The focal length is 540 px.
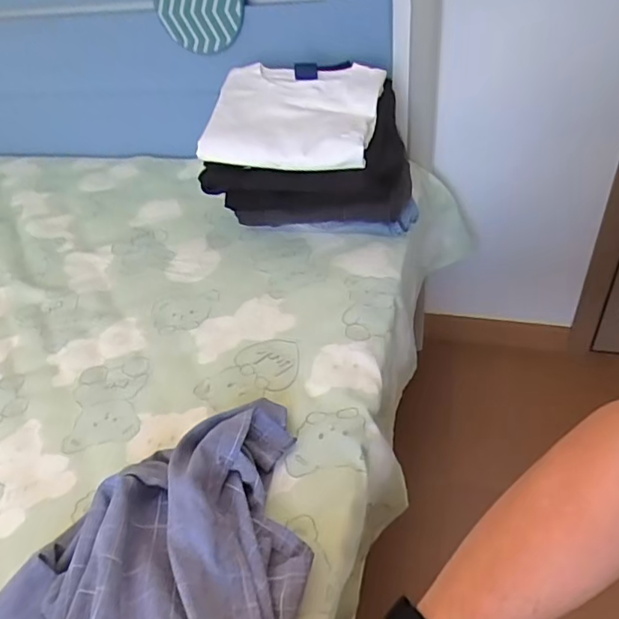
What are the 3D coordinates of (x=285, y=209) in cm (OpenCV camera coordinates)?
(-3.9, -16.4, 89.0)

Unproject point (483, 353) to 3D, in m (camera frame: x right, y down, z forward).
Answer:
(0.482, 0.121, 1.500)

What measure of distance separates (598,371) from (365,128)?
105.1 centimetres

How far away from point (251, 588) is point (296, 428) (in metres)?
0.190

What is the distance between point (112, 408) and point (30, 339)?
0.216 m

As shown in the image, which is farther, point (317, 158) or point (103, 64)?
point (103, 64)

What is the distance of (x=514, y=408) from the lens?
5.277 feet

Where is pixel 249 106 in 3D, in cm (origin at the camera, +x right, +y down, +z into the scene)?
(-9.7, -32.6, 87.0)

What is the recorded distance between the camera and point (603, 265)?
1271 millimetres

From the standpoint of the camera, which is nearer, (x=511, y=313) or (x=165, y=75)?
(x=165, y=75)

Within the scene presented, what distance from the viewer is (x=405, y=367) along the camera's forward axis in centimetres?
85.9

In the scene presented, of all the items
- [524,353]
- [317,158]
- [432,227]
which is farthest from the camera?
[524,353]

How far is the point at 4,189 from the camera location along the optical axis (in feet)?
3.942

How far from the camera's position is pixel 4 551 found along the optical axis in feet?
1.800

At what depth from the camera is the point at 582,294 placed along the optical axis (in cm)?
134.0

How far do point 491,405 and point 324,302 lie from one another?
1.021 metres

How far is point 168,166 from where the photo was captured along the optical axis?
1232 millimetres

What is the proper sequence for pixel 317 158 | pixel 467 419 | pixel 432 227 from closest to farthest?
pixel 317 158, pixel 432 227, pixel 467 419

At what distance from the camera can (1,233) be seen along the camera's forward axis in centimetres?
103.9

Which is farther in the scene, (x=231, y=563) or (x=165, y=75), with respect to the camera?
(x=165, y=75)

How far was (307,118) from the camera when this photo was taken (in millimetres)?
892

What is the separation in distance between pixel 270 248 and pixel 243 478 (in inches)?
18.12

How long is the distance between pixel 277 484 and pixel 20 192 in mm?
951
